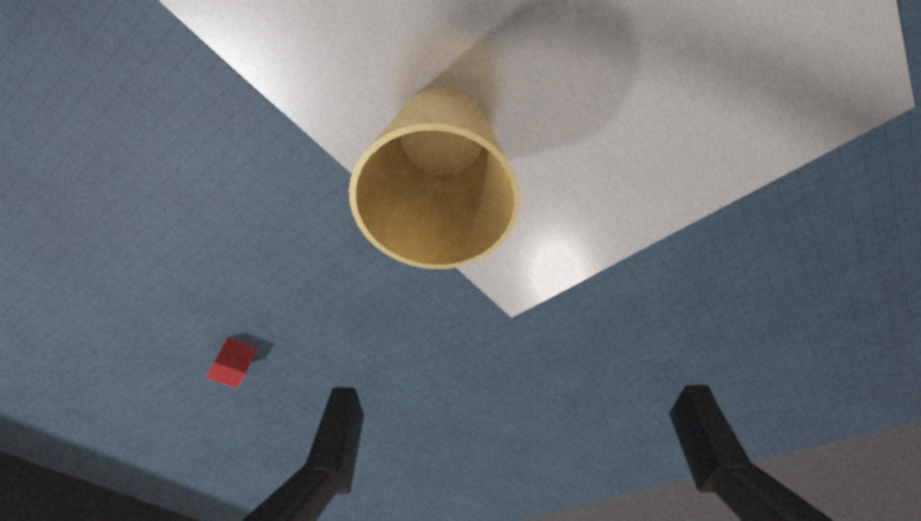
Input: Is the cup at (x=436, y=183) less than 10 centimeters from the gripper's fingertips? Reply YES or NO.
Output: NO
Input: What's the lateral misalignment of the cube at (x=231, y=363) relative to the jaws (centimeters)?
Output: Maybe 22.9 centimeters left.
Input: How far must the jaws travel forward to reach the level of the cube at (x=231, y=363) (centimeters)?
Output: 17.8 centimeters forward.
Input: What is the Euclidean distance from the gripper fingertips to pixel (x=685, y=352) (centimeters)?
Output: 37.6 centimeters in a straight line.
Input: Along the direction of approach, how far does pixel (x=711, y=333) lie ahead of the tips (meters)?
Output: Roughly 0.197 meters ahead of the tips.
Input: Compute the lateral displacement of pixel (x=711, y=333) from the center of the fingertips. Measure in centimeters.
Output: I'd say 22.0 centimeters right.
